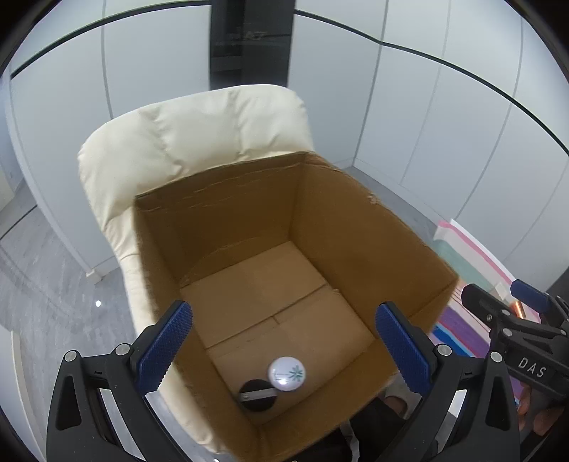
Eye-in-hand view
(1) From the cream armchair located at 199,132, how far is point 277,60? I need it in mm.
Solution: ~665 millimeters
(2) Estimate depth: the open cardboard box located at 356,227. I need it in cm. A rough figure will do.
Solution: ~31 centimeters
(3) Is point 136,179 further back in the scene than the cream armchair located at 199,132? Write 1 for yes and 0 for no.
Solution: 0
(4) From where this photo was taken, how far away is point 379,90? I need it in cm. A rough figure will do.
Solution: ~112 centimeters
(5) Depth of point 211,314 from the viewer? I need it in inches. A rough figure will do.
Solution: ~14 inches
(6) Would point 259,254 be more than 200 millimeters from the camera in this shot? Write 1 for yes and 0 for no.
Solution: 1
